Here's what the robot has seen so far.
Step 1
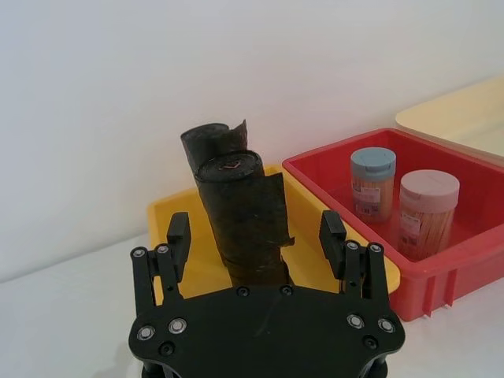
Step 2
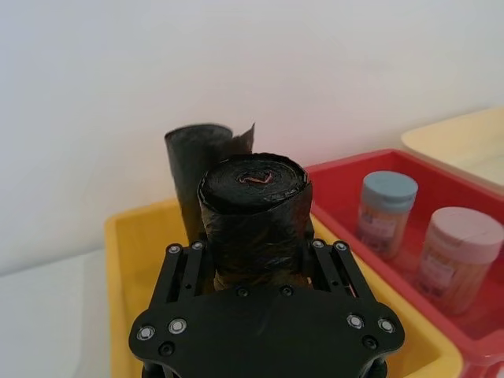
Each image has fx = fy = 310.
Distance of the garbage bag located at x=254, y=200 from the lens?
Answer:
14.0 centimeters.
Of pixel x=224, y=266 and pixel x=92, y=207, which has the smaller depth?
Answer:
Pixel x=224, y=266.
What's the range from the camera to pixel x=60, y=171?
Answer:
32.6 centimeters.
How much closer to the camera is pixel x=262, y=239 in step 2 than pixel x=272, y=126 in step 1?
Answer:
31.0 centimeters.
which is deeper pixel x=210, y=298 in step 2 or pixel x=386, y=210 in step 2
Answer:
Pixel x=386, y=210 in step 2.
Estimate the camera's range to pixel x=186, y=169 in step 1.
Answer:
42.2 centimeters.
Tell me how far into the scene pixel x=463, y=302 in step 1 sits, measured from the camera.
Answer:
28.6 centimeters.
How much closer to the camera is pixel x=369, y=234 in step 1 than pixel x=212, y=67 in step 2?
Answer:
5.3 centimeters.
